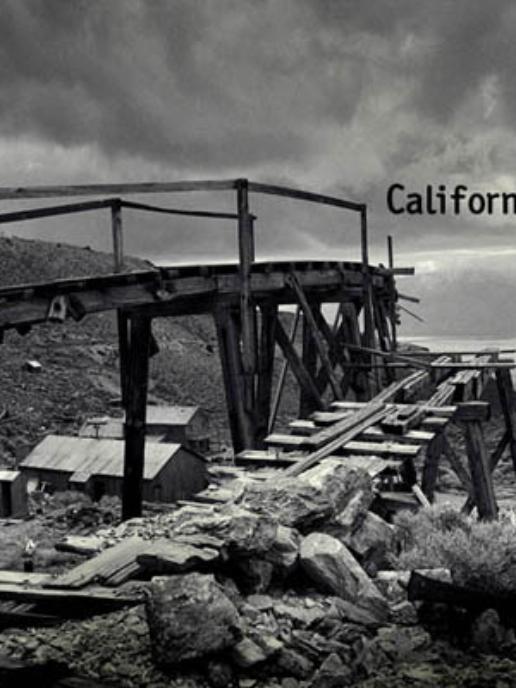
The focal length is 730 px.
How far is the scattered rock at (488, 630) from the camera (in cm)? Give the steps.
Endpoints: (488, 609), (488, 651)
Real size ~ 24.0 cm
Apparent size = 651 - 609 = 42 px
Distance = focal length * real size / apparent size = 730 * 24.0 / 42 = 417.1 cm
